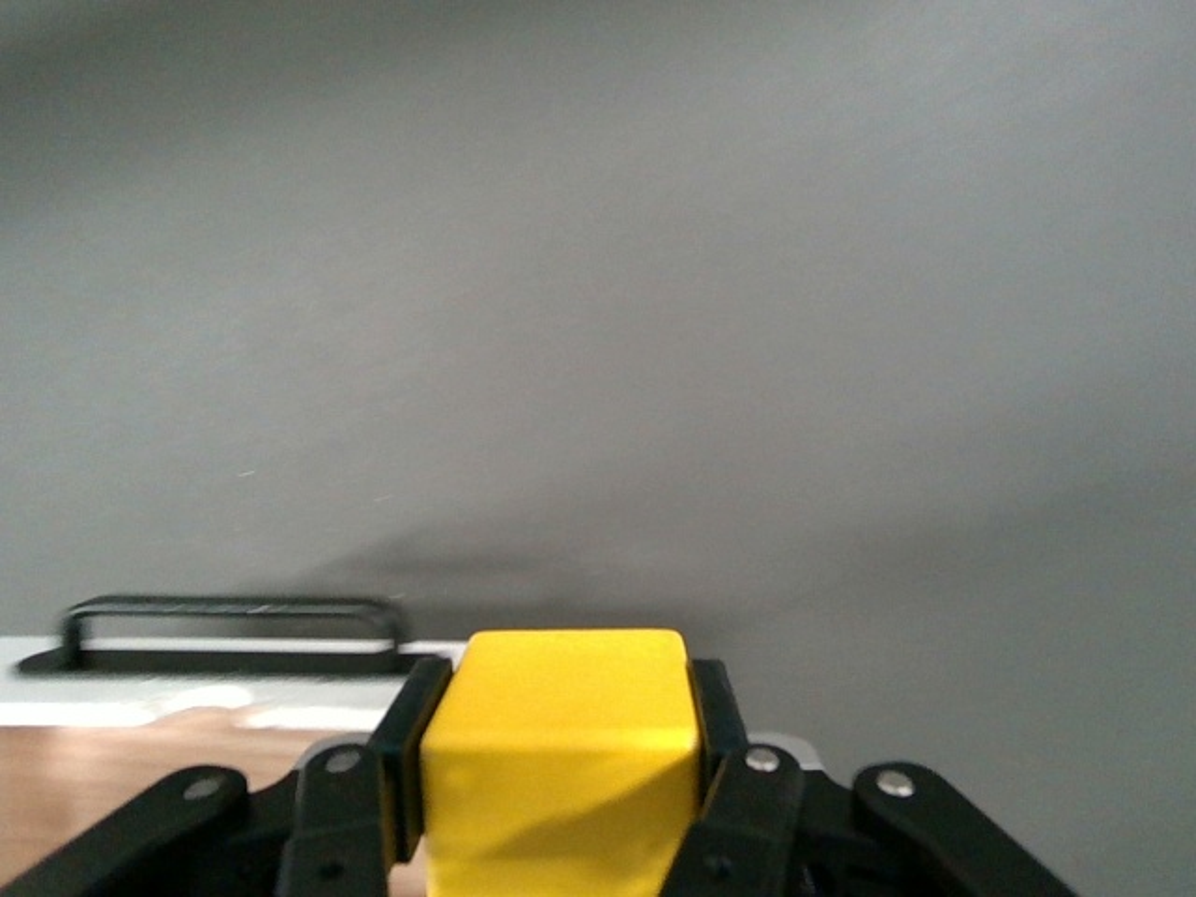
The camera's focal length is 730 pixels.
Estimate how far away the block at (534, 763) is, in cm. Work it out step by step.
Real span ≈ 4.6 cm
Edges: (421, 763), (697, 763)
Span in pixels = 697 - 421 = 276 px
Distance from the camera = focal length × real span / span in pixels = 730 × 4.6 / 276 = 12.2 cm
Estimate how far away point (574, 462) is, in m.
0.47
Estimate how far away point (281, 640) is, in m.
0.37
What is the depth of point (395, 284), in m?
0.46
